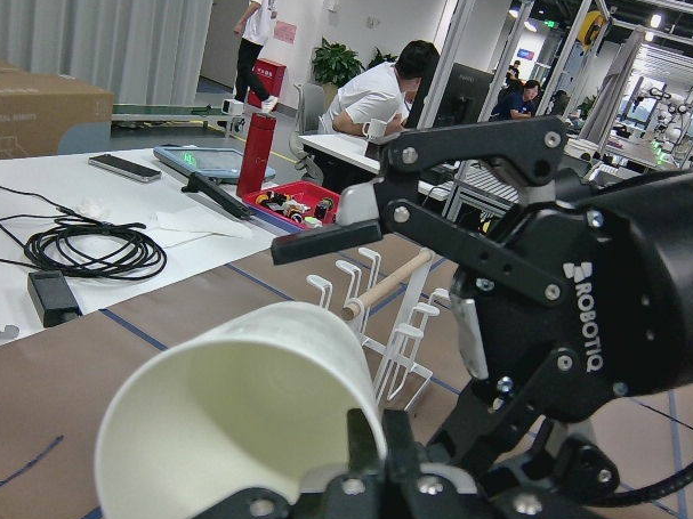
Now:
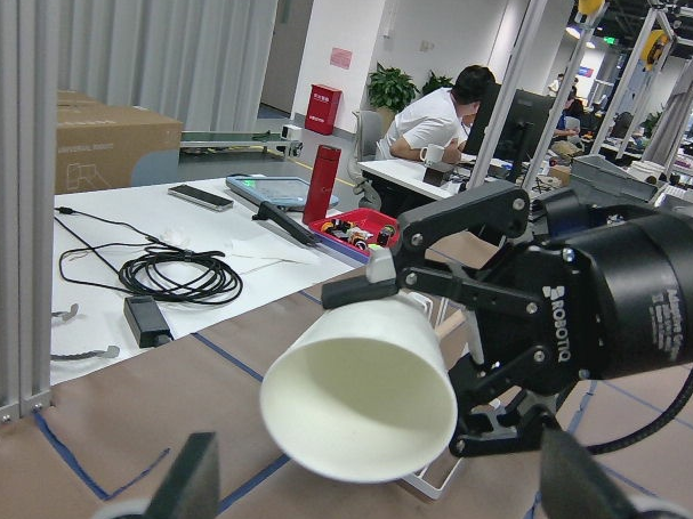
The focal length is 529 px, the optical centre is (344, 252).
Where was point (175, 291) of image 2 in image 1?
[88, 266]
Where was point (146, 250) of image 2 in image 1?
[58, 222]
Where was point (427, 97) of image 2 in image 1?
[370, 71]
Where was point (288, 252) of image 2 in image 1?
[218, 225]
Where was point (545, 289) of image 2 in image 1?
moved
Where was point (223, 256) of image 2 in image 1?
[144, 228]
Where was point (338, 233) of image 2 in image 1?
[273, 205]
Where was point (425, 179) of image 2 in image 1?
[367, 154]
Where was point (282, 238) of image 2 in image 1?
[213, 211]
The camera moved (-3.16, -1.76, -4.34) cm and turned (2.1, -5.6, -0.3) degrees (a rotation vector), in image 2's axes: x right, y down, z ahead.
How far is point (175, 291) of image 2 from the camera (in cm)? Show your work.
Match in image 1: (88, 266)
Lens distortion: small
Corrected for the turn = (88, 266) rotated by (-2.1, 5.6, 0.3) degrees = (149, 283)
Disparity in x = 149 - 175 = -26 px
Pixels from centre = 149 - 344 = -195 px
Depth = (focal length * move right - pixels from centre * move ahead) / disparity = (529 * (-3.16) - (-195) * (-4.34)) / (-26) = (-1671.64 - 846.3) / (-26) = -2517.94 / (-26) = 96.8 cm
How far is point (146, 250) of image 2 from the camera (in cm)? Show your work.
Match in image 1: (58, 222)
Lens distortion: small
Corrected for the turn = (58, 222) rotated by (-2.1, 5.6, 0.3) degrees = (122, 241)
Disparity in x = 122 - 146 = -24 px
Pixels from centre = 122 - 344 = -222 px
Depth = (focal length * move right - pixels from centre * move ahead) / disparity = (529 * (-3.16) - (-222) * (-4.34)) / (-24) = (-1671.64 - 963.48) / (-24) = -2635.12 / (-24) = 109.8 cm
